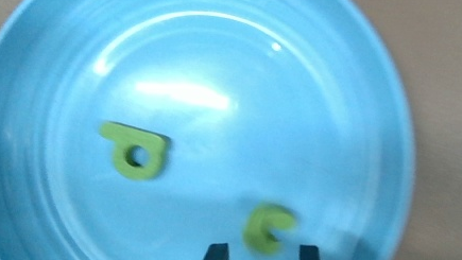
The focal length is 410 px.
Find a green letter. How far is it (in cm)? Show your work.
Position in the image: (267, 228)
Endpoints: (252, 250), (282, 206)
Size in the image = sqrt((282 - 252)**2 + (250 - 206)**2) = 53 px
Actual size ~ 2.5 cm
Distance from the camera = focal length * actual size / size in the image = 410 * 2.5 / 53 = 19.3 cm
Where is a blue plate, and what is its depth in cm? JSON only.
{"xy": [211, 9], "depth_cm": 19.1}
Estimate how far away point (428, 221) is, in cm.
20.6
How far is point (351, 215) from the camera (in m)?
0.195
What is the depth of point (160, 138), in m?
0.193
